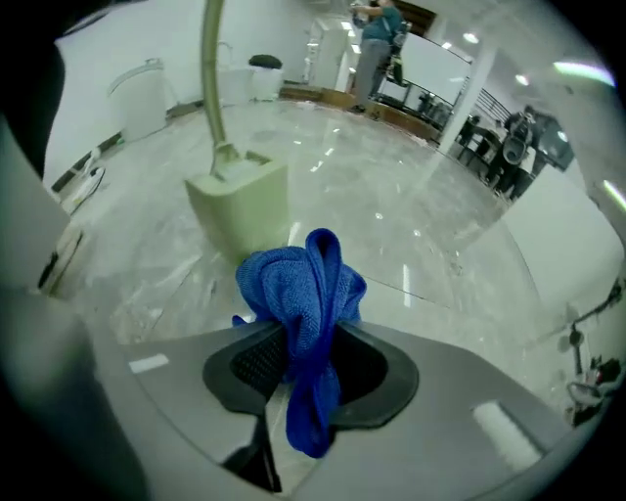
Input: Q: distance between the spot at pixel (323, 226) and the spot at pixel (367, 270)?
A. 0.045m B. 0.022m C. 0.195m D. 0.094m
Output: D
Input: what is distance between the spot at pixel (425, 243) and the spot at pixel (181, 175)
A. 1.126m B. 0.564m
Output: B
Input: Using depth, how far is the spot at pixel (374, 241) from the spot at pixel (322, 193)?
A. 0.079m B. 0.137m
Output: B
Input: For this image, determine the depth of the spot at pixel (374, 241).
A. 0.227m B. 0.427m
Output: A
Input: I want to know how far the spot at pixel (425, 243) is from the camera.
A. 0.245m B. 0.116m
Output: A
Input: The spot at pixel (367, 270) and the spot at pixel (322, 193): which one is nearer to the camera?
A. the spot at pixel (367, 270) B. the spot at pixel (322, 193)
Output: A
